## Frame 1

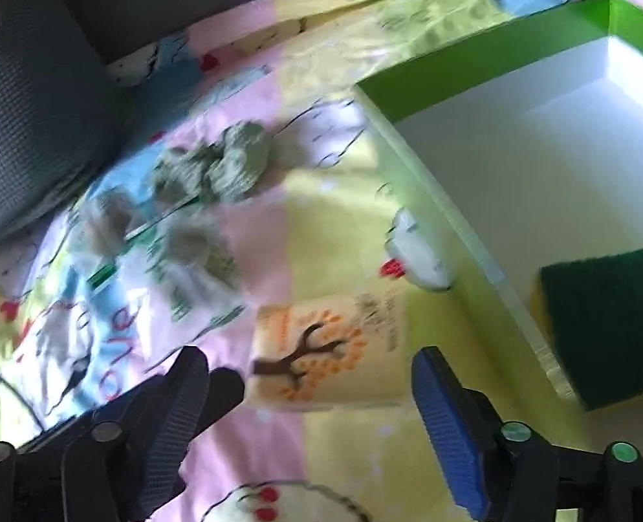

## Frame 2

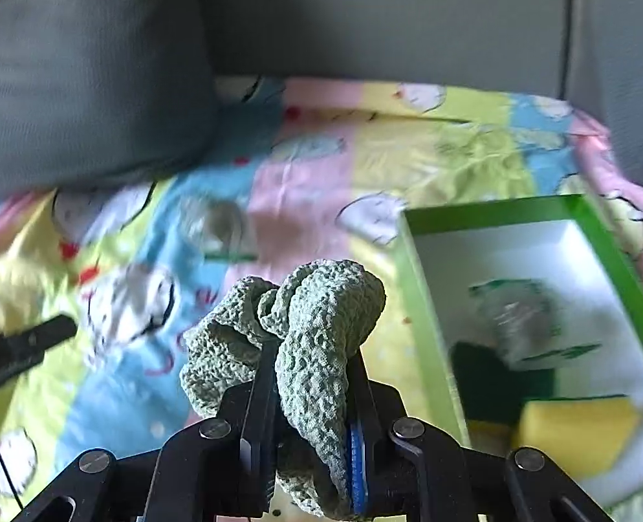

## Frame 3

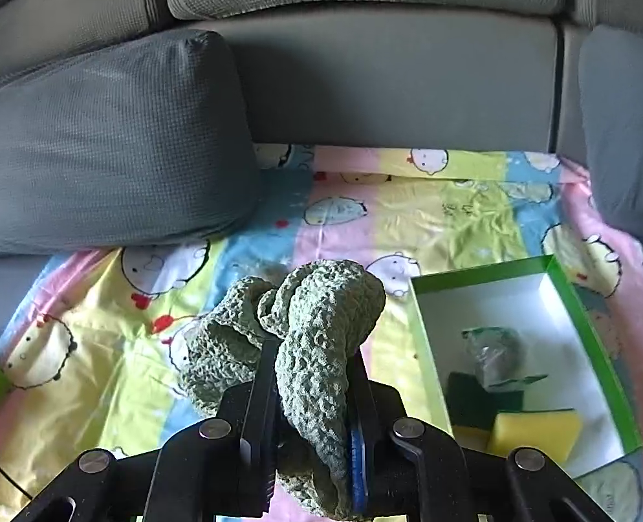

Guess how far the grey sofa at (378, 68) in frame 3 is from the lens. approx. 25 in
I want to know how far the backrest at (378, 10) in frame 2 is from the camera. approx. 21 in
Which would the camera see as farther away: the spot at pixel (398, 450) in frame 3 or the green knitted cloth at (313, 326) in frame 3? the green knitted cloth at (313, 326) in frame 3
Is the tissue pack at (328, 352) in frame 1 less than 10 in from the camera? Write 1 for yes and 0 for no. 1
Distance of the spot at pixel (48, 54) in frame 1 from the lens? approx. 13 in
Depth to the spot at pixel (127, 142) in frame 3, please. approx. 21 in
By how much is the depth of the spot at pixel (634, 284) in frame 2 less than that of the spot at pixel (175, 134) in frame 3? 11 in
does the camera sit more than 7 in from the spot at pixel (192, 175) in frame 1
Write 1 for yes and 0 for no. 1
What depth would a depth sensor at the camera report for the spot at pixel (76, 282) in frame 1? approx. 12 in
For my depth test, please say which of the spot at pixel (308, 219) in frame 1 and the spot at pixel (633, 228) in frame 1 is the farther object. the spot at pixel (308, 219) in frame 1
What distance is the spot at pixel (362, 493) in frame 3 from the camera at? approx. 3 in
